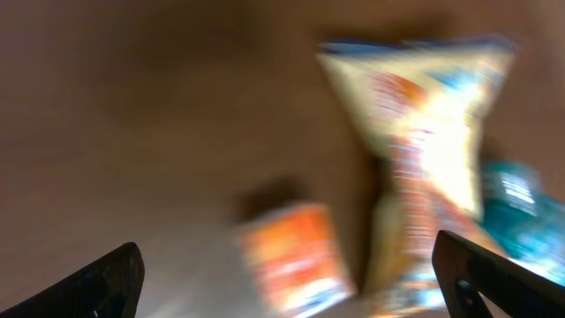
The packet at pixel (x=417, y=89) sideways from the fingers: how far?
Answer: Right: 10.4 centimetres
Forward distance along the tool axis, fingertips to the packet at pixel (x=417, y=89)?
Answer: 14.8 centimetres
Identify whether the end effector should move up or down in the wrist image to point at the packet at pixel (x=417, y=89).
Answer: Up
